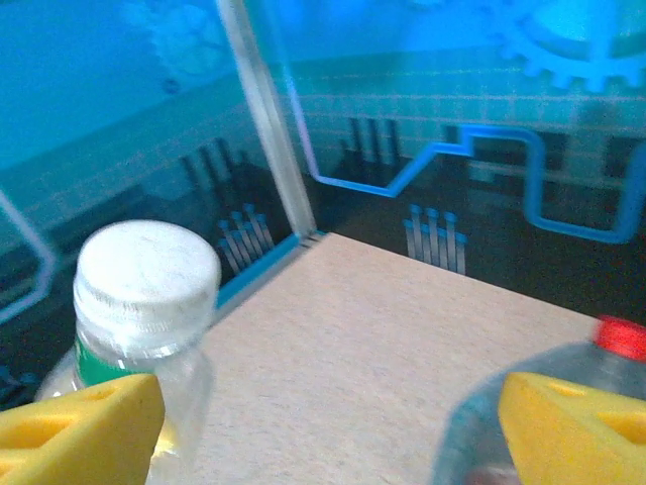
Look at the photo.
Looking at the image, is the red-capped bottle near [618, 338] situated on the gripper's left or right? right
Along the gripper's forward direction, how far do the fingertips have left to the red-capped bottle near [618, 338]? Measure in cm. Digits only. 11.7
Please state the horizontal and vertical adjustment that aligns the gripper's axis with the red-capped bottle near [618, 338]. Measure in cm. right by 17.3, down by 8.0
